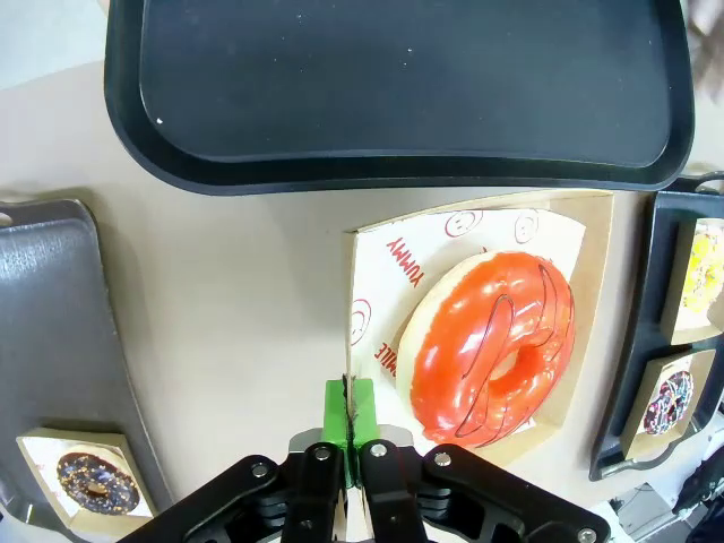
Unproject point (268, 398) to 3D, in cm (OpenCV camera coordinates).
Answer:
(-8.1, 10.7, 34.1)

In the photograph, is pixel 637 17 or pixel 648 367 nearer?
pixel 637 17

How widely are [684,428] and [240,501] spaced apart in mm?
617

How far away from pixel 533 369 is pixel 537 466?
35.7 centimetres

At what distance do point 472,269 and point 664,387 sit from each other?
0.42 metres

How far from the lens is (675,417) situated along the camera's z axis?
0.40 m

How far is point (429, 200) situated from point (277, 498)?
0.26 metres

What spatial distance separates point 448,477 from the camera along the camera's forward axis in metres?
0.09

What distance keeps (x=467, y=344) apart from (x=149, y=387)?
0.976 feet

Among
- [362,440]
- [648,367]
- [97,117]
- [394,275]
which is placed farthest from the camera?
[648,367]

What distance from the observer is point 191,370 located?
32.2 cm

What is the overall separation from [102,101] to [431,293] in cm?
28.3

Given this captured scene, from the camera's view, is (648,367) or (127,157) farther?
(648,367)

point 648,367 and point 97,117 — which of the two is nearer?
point 97,117

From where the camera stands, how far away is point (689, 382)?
1.272 ft

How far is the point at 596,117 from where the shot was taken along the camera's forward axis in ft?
0.64

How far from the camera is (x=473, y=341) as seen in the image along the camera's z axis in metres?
0.14

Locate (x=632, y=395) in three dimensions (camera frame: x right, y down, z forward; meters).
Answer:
(0.333, 0.146, 0.411)

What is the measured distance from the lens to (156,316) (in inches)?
11.96

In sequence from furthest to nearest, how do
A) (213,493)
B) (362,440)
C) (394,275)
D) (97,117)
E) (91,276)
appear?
1. (91,276)
2. (97,117)
3. (394,275)
4. (362,440)
5. (213,493)

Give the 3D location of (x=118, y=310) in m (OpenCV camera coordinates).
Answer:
(-0.202, 0.028, 0.297)

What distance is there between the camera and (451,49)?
17.7 centimetres

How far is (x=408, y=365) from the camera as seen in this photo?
14.8 centimetres
